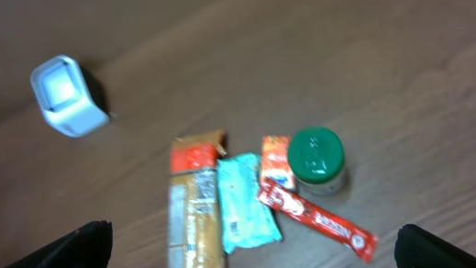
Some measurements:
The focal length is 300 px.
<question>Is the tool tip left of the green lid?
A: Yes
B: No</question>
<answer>A</answer>
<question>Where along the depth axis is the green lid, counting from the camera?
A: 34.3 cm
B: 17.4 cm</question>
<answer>A</answer>
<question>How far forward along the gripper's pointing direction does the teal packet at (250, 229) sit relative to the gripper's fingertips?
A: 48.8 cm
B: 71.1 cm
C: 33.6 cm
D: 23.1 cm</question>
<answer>D</answer>
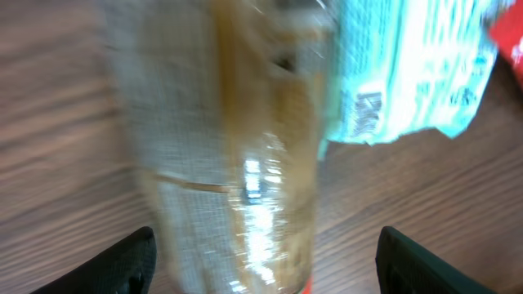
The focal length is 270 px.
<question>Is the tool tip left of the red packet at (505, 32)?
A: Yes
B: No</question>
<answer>A</answer>
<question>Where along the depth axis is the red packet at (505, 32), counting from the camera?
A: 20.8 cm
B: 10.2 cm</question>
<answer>B</answer>
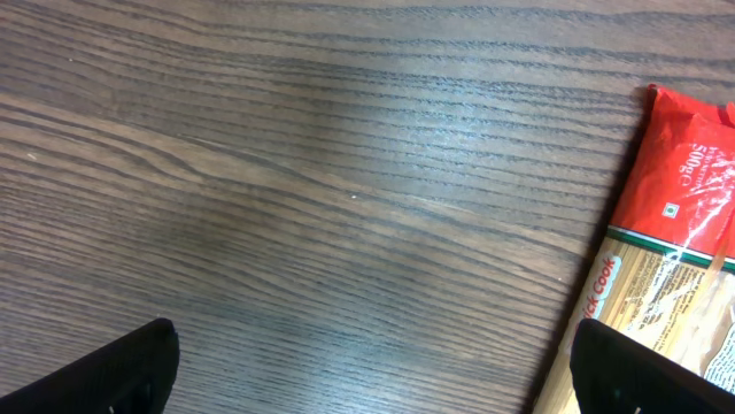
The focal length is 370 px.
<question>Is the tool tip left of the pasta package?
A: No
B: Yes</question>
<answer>B</answer>
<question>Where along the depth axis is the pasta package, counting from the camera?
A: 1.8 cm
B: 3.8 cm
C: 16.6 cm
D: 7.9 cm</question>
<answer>C</answer>
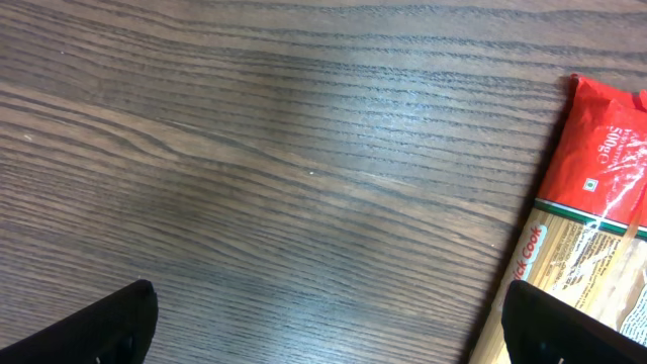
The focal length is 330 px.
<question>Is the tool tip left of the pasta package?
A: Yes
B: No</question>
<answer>A</answer>
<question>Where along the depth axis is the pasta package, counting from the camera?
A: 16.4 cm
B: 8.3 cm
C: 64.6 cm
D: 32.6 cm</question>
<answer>A</answer>
